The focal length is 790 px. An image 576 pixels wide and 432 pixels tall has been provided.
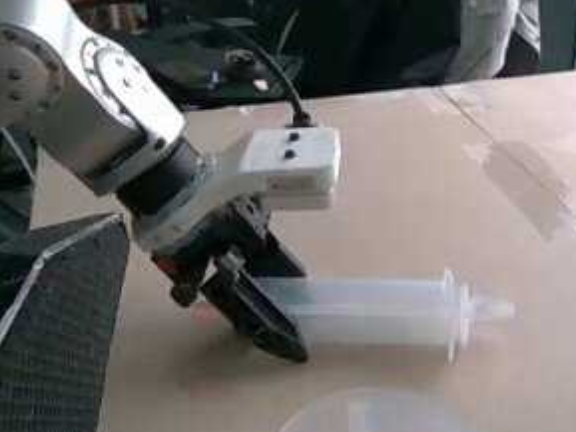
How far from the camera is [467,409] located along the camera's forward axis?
1.293 ft

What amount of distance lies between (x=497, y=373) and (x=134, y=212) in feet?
0.675

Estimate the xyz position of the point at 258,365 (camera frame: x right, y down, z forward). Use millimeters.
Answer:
(-16, 81, 432)

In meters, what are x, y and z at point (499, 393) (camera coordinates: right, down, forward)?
(0.108, 0.091, 0.402)

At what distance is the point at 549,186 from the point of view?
585mm

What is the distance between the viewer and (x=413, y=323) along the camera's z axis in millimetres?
429

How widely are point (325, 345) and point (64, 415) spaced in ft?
1.207

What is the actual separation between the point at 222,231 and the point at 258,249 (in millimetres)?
31

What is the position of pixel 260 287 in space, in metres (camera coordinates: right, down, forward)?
(-0.015, 0.039, 0.426)

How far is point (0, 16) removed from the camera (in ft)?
1.102

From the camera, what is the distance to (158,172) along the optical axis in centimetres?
38.8

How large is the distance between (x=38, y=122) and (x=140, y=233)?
73 millimetres

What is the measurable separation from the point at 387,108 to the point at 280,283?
33.5cm

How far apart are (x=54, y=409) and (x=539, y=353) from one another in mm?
387

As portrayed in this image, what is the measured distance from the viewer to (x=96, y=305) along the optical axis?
0.092m

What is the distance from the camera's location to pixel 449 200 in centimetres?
57.8

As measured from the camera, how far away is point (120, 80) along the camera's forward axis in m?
0.378

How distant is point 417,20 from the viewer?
1.027 m
